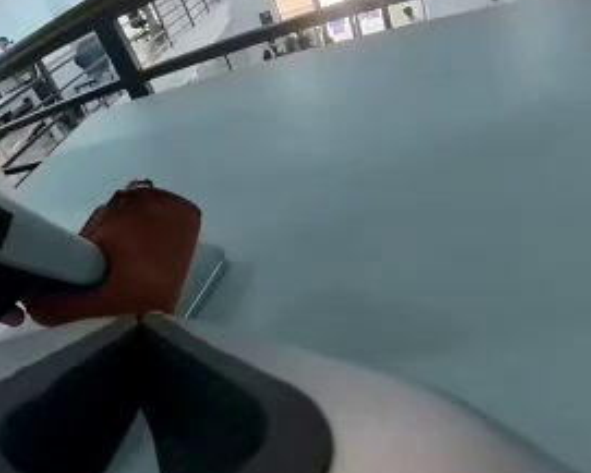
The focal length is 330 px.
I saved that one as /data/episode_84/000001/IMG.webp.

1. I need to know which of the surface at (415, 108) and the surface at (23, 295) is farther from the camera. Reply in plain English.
The surface at (415, 108), it's more distant.
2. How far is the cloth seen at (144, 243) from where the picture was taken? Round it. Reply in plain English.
Maybe 18 cm.
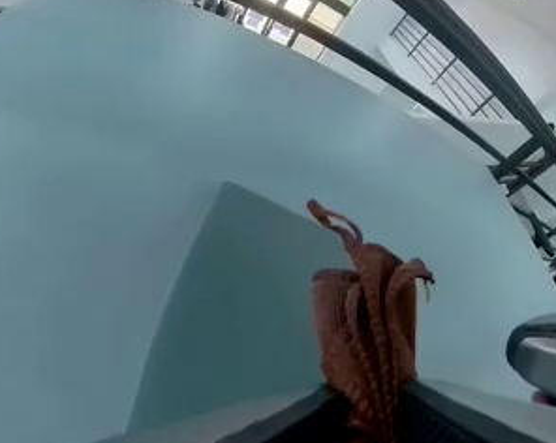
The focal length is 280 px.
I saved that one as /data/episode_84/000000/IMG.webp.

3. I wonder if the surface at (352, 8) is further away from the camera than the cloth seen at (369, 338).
yes
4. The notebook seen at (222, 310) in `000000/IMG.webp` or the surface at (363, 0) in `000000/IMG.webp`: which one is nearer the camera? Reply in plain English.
The notebook seen at (222, 310) in `000000/IMG.webp` is in front.
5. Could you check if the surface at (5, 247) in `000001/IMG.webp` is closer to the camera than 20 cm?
yes
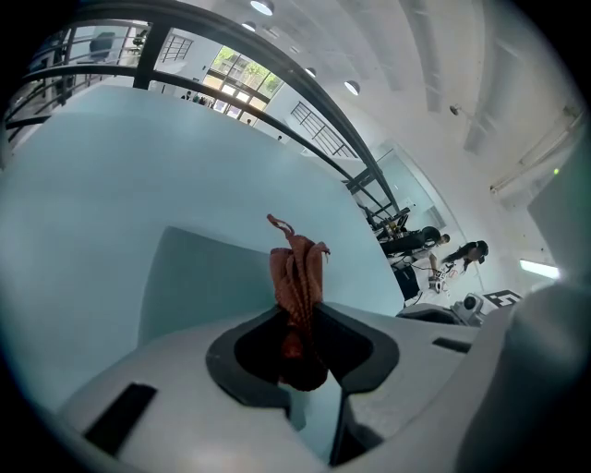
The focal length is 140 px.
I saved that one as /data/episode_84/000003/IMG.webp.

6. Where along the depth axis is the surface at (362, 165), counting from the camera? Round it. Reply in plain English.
Approximately 318 cm.
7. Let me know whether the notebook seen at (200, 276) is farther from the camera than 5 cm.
yes
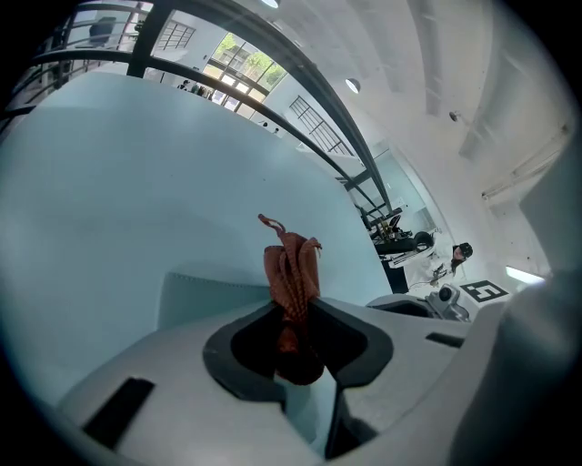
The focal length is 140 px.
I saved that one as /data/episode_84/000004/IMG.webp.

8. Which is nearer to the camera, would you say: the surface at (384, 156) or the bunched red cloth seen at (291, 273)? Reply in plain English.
The bunched red cloth seen at (291, 273) is nearer the lens.
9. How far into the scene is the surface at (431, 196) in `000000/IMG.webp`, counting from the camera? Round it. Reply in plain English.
Looks like 42 cm.
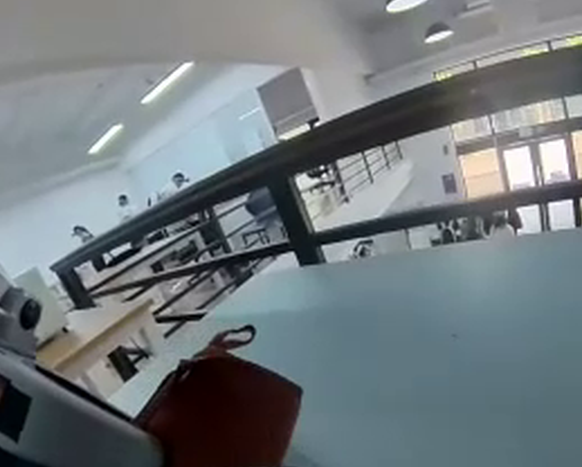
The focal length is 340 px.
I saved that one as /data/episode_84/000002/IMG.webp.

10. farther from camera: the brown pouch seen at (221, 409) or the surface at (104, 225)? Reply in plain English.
Probably the surface at (104, 225).
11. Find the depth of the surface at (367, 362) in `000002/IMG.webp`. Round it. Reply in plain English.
I'd say 33 cm.
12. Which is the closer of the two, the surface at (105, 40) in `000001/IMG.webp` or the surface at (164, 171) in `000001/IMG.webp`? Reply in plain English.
That's the surface at (164, 171) in `000001/IMG.webp`.
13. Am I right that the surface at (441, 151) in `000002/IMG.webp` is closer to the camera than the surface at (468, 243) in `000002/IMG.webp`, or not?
no
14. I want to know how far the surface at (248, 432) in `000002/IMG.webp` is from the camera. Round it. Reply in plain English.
Maybe 13 cm.
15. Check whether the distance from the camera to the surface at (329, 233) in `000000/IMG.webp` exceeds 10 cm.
yes
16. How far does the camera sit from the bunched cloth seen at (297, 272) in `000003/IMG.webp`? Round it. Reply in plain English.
It's about 10 cm away.
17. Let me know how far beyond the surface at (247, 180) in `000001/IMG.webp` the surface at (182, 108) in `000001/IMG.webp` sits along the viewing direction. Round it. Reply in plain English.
It's 19 cm deeper.
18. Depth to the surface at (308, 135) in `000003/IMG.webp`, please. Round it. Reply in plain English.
I'd say 511 cm.
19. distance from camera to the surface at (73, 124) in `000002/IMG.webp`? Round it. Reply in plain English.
The depth is 504 cm.
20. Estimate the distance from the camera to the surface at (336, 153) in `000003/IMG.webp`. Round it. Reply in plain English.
About 469 cm.
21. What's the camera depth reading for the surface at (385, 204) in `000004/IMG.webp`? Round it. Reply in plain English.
The surface at (385, 204) in `000004/IMG.webp` sits about 200 cm away.
